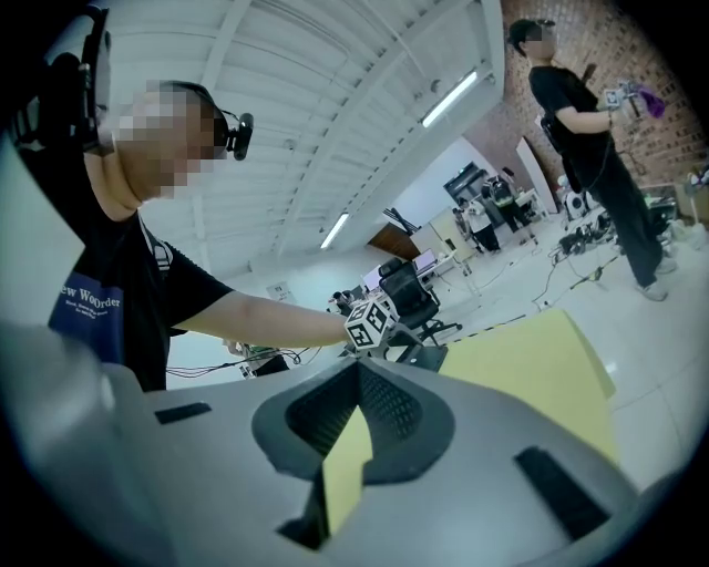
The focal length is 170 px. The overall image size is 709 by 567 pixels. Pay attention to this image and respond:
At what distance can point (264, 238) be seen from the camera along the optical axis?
3.092m

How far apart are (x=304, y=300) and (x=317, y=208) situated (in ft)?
6.681

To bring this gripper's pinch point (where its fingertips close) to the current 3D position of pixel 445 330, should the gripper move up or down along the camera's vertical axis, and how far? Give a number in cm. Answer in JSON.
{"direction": "down", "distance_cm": 57.5}

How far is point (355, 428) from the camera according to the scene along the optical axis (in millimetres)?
288

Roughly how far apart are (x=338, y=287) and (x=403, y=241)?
2.983 meters

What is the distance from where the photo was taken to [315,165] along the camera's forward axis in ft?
6.748

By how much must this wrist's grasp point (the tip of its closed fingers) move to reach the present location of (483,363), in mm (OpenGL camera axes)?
(234, -98, -131)

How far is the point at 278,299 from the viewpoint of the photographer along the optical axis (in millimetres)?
3373

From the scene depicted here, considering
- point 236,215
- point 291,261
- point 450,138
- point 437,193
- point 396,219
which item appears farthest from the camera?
point 437,193

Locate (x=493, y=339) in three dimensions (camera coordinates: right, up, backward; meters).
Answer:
(0.279, -0.122, -0.274)

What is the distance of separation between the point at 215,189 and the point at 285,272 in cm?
241.1

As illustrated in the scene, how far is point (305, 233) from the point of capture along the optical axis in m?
3.758

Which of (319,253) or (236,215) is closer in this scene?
(236,215)

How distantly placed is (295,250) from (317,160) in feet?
8.608

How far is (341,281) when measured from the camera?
4588 mm

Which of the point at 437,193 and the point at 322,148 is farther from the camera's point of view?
the point at 437,193

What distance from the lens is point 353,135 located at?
6.555 feet

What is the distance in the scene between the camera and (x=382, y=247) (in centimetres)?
599.1

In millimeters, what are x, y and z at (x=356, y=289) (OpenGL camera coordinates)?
(-5, -233, -3839)

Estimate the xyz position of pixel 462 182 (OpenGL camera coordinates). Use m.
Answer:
(4.774, 4.386, -6.167)

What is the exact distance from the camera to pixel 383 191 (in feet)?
11.949

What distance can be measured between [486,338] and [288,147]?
8.186 feet

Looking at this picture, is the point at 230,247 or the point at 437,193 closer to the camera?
the point at 230,247

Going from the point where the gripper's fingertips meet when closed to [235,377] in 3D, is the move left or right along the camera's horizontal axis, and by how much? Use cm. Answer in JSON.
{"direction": "left", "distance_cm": 211.9}

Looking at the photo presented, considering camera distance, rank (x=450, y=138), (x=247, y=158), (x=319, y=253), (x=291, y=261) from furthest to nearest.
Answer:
1. (x=319, y=253)
2. (x=291, y=261)
3. (x=450, y=138)
4. (x=247, y=158)

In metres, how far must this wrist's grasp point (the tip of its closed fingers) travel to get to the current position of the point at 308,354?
3.593

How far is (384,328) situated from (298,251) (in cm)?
432.3
